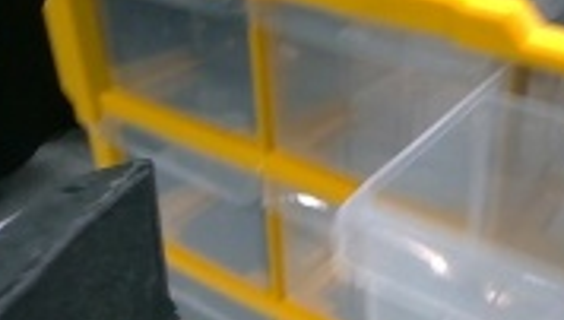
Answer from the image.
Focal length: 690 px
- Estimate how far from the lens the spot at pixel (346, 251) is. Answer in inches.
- 6.5 inches
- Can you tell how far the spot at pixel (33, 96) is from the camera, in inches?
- 63.5 inches
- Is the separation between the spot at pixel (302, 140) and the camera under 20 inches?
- yes
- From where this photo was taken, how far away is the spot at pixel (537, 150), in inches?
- 8.2 inches
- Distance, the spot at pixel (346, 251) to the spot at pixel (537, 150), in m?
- 0.083 meters
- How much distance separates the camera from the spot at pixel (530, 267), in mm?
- 141 millimeters
